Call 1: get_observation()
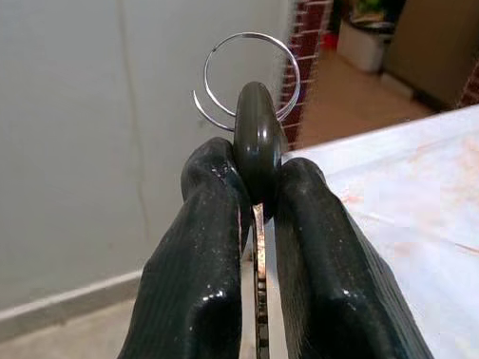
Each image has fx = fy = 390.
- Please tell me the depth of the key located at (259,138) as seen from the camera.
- 9.2 cm.
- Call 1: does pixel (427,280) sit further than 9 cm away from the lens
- Yep.
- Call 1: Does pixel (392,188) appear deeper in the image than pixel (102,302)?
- Nope.
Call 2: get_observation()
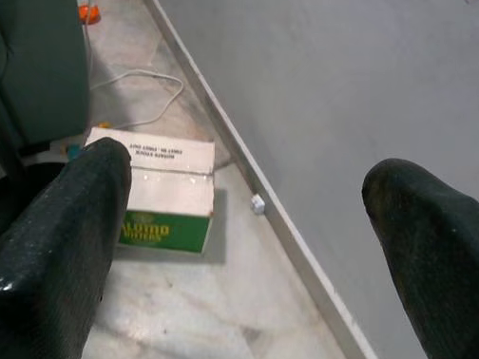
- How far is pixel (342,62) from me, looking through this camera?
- 55.1 cm.
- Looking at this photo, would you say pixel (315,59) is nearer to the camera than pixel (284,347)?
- Yep.
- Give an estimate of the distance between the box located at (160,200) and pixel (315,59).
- 39.4 cm.
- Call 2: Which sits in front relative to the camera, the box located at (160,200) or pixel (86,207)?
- Pixel (86,207).
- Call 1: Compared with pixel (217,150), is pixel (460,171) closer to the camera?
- Nope.
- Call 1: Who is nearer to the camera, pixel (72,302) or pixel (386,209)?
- Pixel (386,209).
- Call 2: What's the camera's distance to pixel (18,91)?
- 79.4 cm.
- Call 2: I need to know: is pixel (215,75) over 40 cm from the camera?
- Yep.
